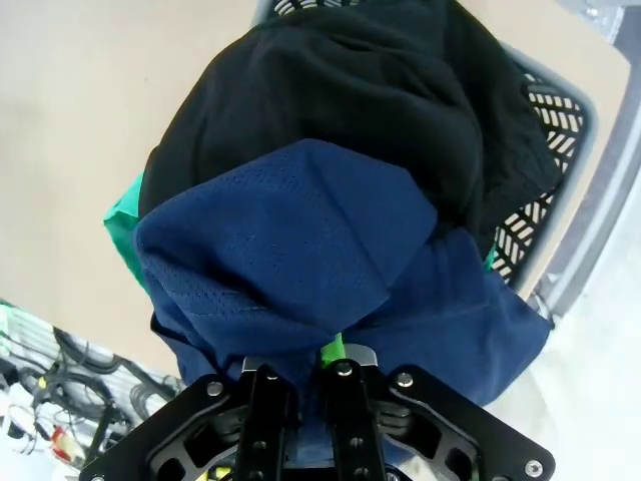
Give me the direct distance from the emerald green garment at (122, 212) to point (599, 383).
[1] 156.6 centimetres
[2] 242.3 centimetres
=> 1
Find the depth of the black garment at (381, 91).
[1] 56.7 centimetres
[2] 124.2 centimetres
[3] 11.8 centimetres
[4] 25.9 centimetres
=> 3
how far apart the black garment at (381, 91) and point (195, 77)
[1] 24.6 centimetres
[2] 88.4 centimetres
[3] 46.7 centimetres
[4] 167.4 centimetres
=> 1
